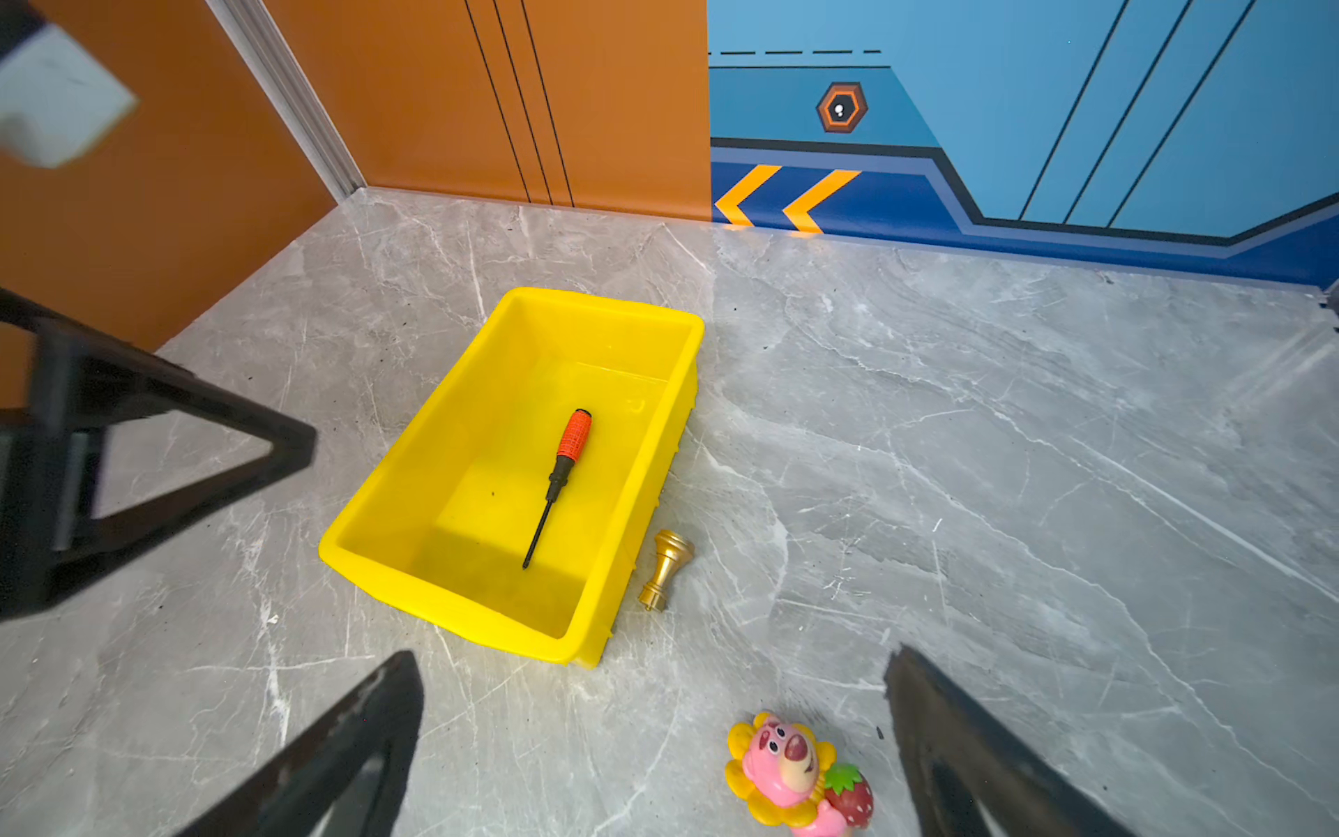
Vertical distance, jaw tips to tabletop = 215 mm.
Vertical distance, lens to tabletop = 319 mm.
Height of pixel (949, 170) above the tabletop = 59 mm.
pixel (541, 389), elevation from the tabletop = 0 mm.
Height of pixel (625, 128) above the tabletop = 85 mm.
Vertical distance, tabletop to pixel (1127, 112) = 111 mm.
